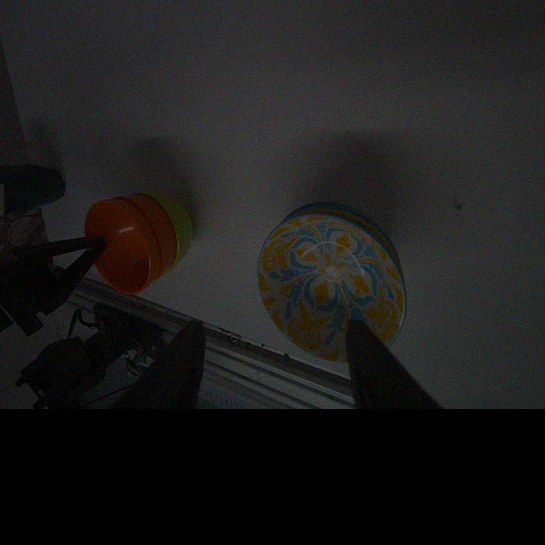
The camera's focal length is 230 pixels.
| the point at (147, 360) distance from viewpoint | 47.1 cm |
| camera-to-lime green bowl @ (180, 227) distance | 30.1 cm |
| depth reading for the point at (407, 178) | 22.8 cm |
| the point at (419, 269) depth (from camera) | 24.3 cm |
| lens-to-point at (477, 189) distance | 20.8 cm |
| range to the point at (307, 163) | 26.4 cm |
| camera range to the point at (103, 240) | 29.7 cm |
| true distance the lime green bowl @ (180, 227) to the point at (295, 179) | 16.0 cm |
